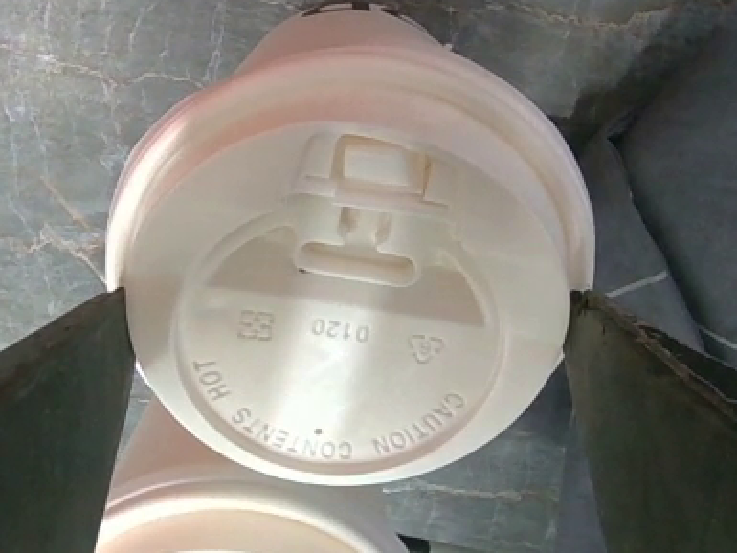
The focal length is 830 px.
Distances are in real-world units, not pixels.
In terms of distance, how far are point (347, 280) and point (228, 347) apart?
0.03 meters

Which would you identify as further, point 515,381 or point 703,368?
point 515,381

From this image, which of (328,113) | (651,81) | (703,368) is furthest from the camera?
(651,81)

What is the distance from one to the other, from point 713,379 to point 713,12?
0.17 metres

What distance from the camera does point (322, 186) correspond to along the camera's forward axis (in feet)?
0.44

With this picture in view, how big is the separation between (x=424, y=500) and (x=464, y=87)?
23.1cm

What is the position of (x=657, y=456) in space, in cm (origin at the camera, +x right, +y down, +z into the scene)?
(3.6, 2.2, 10.6)

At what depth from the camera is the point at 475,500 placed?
13.13 inches

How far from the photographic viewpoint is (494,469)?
0.33 m

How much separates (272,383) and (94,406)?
3.8 centimetres

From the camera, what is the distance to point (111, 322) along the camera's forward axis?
0.13 m

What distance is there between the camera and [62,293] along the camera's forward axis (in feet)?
0.93

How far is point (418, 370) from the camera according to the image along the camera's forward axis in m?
0.15

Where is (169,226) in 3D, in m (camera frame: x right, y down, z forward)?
(-0.033, -0.009, 0.138)

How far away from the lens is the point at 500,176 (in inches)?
5.16

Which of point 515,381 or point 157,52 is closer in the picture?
point 515,381

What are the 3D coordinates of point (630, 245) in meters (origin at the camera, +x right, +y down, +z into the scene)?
(0.073, -0.009, 0.233)

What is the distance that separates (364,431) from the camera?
0.16 metres

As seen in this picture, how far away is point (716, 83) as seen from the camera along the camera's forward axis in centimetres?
21.9

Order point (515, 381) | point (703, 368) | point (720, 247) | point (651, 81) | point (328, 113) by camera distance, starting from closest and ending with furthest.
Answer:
point (703, 368), point (328, 113), point (515, 381), point (720, 247), point (651, 81)

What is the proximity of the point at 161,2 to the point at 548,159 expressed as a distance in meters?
0.14

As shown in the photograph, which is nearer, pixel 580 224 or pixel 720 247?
pixel 580 224
